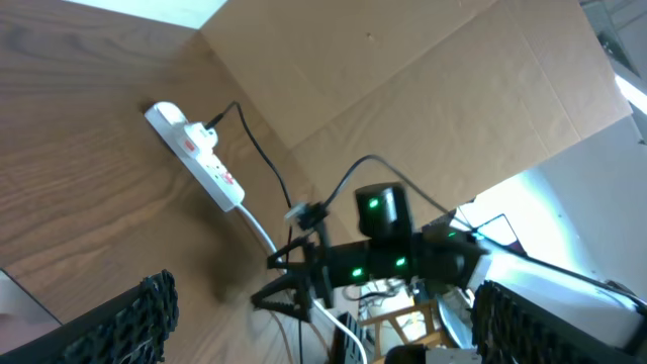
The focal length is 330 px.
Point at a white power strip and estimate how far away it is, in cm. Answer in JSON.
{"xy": [192, 141], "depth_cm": 51.1}
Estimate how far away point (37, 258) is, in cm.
29.1
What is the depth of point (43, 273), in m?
0.289
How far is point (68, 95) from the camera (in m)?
0.418
